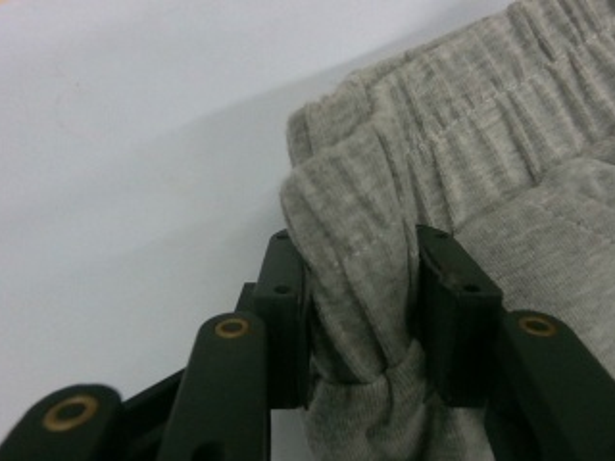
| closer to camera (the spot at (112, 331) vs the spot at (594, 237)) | the spot at (594, 237) |
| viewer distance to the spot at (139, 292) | 118 mm |
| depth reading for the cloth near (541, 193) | 98 mm |
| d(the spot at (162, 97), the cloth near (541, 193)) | 114 mm |
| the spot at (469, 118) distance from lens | 102 mm |
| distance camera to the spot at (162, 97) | 135 mm |
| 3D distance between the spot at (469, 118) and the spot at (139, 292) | 100 mm |
